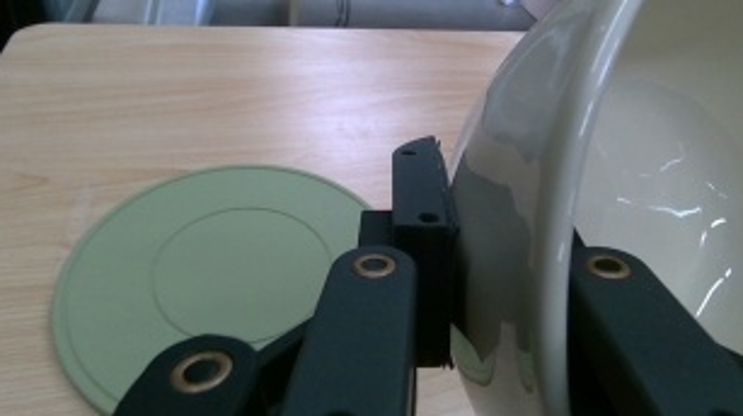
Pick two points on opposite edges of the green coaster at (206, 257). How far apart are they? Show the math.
Actual size ≈ 15.6 cm
Edge pixels: (53, 333), (359, 200)
Size in pixels = √((359 - 53)² + (333 - 200)²) = 334 px
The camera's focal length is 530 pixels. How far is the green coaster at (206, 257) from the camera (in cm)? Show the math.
Distance from the camera = focal length · actual size / size in pixels = 530 · 15.6 / 334 = 24.8 cm
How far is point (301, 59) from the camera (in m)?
0.44
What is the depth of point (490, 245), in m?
0.08
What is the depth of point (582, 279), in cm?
6.9
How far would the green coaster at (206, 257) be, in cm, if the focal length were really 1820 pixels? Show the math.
Distance from the camera = focal length · actual size / size in pixels = 1820 · 15.6 / 334 = 85.0 cm
